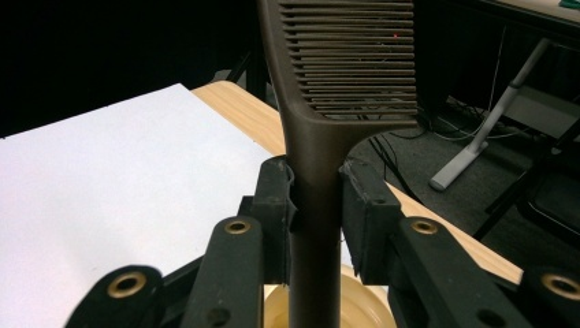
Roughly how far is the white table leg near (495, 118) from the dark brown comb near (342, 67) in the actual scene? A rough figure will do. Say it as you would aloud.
one thousand five hundred two millimetres
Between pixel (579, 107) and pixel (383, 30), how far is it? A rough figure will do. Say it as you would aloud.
one thousand four hundred sixty-seven millimetres
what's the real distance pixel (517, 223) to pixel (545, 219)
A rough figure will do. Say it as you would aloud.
six hundred nine millimetres
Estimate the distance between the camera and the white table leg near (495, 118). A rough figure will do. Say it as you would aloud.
one thousand two hundred eighty-five millimetres
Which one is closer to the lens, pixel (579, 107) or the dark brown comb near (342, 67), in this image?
the dark brown comb near (342, 67)
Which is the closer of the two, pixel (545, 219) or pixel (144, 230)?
pixel (144, 230)
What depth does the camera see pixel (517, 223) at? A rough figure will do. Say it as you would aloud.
one thousand one hundred ninety-one millimetres
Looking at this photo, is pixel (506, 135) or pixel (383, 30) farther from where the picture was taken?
pixel (506, 135)
